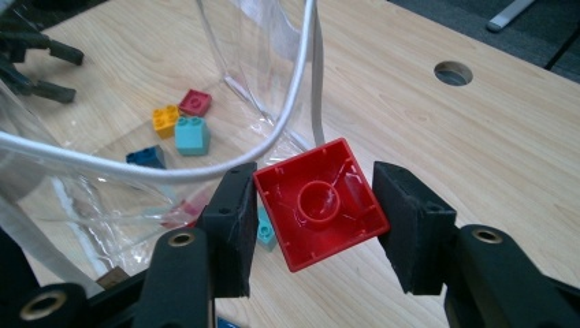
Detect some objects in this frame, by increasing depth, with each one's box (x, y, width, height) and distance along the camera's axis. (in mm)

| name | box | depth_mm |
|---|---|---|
| dark blue toy block | [126, 145, 40, 24] | 318 |
| light blue toy block | [175, 116, 36, 40] | 335 |
| yellow toy block | [152, 105, 27, 34] | 355 |
| clear plastic bag | [0, 0, 324, 279] | 485 |

